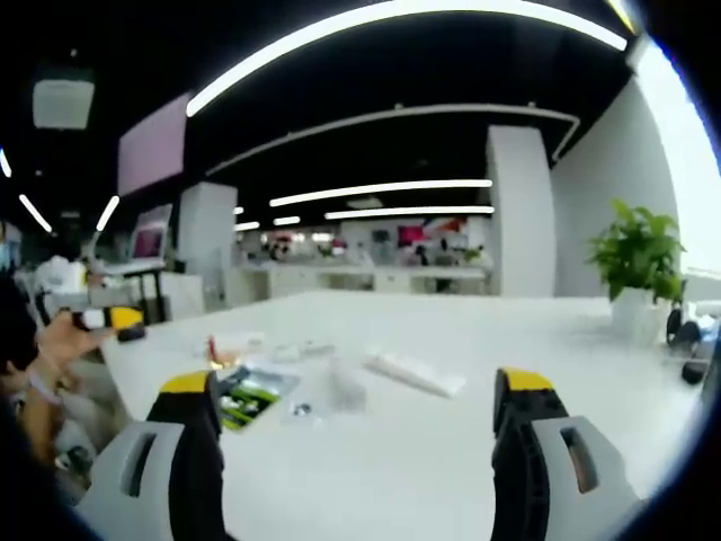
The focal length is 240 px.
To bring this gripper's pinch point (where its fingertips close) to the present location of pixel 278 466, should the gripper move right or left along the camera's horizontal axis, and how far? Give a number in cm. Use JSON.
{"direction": "left", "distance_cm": 8.9}

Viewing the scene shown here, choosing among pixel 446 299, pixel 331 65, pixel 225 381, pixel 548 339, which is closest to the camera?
pixel 225 381

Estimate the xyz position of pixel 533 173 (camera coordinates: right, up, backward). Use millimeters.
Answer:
(2039, 1119, -2073)

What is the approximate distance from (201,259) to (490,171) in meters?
5.002

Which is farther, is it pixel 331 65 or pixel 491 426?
pixel 331 65

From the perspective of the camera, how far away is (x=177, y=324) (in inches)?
23.08

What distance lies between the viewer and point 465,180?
4085 millimetres

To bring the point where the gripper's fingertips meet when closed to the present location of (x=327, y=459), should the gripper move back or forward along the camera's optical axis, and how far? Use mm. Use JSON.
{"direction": "forward", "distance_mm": 57}

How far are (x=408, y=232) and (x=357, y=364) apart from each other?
476.8 centimetres

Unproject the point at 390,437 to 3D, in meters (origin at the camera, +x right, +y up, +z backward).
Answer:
(0.036, -0.189, -0.219)

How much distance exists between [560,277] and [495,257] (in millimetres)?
1470

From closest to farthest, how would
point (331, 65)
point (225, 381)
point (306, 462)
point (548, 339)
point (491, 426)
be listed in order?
point (306, 462), point (491, 426), point (225, 381), point (548, 339), point (331, 65)

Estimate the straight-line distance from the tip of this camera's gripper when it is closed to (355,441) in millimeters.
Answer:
161

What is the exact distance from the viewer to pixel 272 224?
5314 mm

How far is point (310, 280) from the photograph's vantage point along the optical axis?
2998 mm

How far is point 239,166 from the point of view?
12.933ft

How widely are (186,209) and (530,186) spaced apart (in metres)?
5.758

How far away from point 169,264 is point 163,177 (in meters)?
4.121

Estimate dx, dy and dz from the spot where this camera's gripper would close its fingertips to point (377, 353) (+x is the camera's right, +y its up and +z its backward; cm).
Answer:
(2.3, -9.2, -27.5)

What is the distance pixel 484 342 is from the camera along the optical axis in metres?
0.485

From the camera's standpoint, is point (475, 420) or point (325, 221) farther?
point (325, 221)

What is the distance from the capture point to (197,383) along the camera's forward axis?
79 millimetres

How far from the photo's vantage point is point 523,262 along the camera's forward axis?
222.5cm

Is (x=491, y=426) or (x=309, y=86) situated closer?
(x=491, y=426)

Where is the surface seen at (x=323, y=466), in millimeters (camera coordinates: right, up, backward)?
(-34, -193, -175)

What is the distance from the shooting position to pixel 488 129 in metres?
2.263

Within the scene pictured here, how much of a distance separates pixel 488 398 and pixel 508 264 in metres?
2.538
